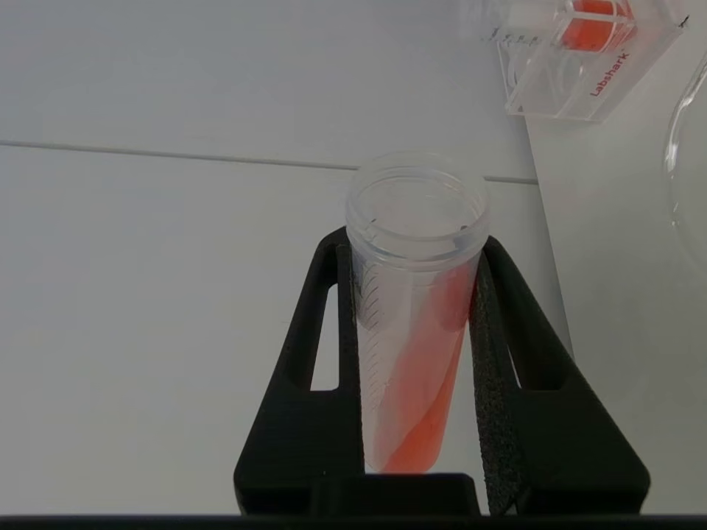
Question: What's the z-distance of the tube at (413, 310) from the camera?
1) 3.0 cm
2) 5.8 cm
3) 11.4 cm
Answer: 3) 11.4 cm

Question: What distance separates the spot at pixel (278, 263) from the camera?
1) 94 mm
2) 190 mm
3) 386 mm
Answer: 3) 386 mm

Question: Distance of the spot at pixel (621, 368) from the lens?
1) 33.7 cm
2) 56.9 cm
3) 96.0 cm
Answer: 1) 33.7 cm

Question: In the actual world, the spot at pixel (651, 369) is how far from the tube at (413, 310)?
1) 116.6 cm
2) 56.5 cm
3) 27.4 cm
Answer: 3) 27.4 cm

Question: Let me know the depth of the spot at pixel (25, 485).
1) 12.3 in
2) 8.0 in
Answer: 1) 12.3 in

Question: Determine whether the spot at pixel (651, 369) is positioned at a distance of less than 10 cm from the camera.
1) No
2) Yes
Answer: 1) No

